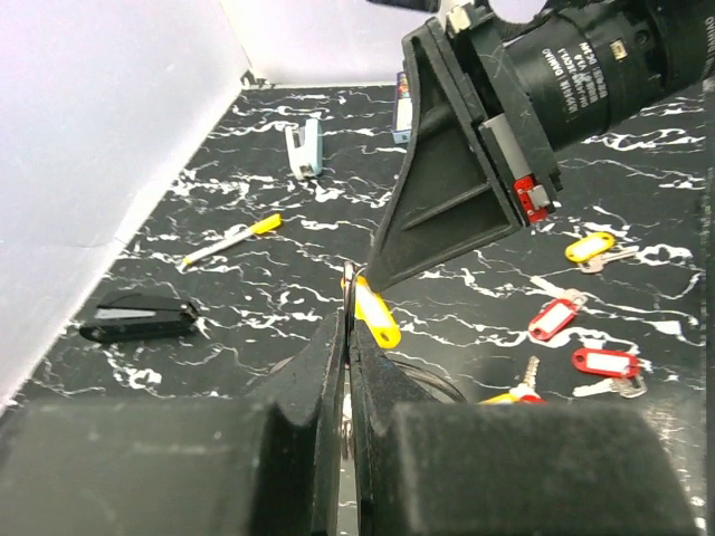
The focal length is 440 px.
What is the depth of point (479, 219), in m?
0.21
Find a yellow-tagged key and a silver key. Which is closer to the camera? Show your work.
Yellow-tagged key: at (597, 242), depth ~ 42.7 cm
Silver key: at (607, 385), depth ~ 35.6 cm
Compare the depths: 35.6 < 42.7
Closer: silver key
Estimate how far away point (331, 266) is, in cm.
51.3
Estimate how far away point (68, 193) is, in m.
0.59
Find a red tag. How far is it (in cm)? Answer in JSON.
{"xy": [609, 363], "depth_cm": 36.1}
